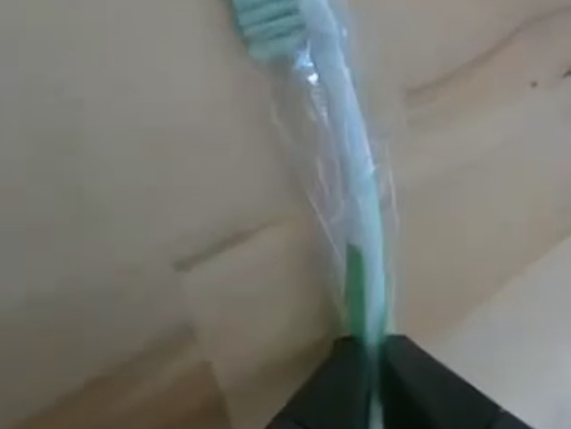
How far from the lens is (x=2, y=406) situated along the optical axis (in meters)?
0.08

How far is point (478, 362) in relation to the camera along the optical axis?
0.13 m

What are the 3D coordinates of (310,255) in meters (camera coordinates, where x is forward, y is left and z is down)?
(0.104, -0.005, 0.007)

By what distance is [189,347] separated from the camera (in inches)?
3.58

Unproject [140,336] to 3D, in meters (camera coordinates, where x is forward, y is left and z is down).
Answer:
(0.087, 0.021, 0.018)

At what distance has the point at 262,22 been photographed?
102mm

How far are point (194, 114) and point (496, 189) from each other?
3.19 inches

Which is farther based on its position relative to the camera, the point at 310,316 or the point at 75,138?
the point at 310,316

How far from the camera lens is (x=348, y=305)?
0.359 feet

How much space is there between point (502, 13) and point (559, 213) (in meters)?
0.06

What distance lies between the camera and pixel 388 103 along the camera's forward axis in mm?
119

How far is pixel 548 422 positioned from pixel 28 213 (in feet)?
0.45

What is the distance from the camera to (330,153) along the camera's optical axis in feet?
0.36

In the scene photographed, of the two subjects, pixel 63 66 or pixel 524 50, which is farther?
pixel 524 50

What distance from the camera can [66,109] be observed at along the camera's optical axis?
83mm

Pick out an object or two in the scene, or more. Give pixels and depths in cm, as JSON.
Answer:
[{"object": "wrapped green-and-white toothbrush", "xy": [328, 197], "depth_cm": 11.0}]

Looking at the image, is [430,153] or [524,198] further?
[524,198]

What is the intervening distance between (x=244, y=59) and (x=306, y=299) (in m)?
0.04
